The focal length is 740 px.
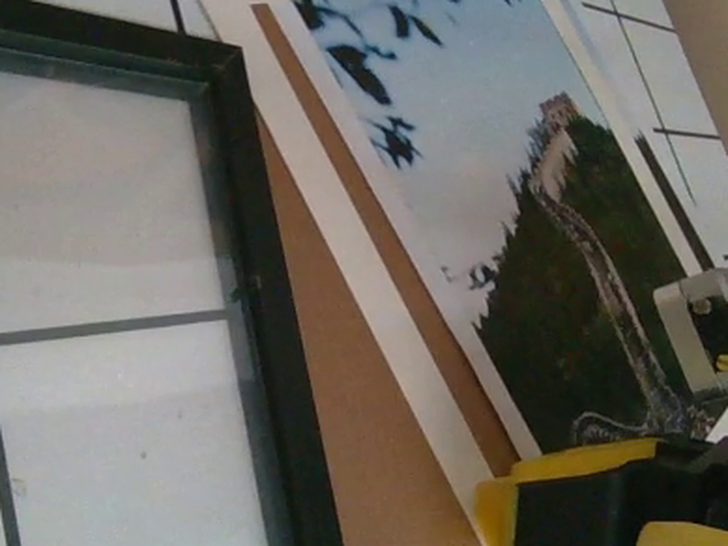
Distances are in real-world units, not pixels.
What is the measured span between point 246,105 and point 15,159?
0.306ft

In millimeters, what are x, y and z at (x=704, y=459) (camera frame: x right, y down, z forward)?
(113, 63, 260)

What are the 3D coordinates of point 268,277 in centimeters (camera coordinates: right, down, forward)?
(-3.5, 0.2, 27.0)

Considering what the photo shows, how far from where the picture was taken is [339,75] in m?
0.352

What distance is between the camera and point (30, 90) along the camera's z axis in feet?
0.802

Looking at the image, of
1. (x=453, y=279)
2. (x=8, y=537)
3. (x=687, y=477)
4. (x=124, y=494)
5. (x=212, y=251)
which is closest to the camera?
(x=8, y=537)

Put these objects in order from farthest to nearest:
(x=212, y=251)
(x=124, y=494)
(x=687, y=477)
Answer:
(x=212, y=251) → (x=687, y=477) → (x=124, y=494)

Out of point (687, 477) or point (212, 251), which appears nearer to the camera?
point (687, 477)

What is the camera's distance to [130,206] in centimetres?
25.4

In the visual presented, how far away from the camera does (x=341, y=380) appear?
288 millimetres

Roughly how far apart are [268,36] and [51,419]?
19.8cm

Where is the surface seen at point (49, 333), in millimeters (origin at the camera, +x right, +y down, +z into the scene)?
(-98, 19, 220)

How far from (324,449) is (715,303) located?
13.7 cm

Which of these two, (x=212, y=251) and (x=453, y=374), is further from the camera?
(x=453, y=374)

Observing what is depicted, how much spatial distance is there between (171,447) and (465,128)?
0.801 feet

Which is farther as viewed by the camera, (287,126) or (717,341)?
(287,126)

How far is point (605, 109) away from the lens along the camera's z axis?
1.699 feet

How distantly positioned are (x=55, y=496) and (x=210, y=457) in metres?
0.053

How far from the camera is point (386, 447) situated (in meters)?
0.291

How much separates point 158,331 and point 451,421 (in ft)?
0.448

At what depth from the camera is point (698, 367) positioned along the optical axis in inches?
10.04

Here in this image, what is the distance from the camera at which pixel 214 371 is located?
25.4 cm

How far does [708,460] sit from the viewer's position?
0.256 m
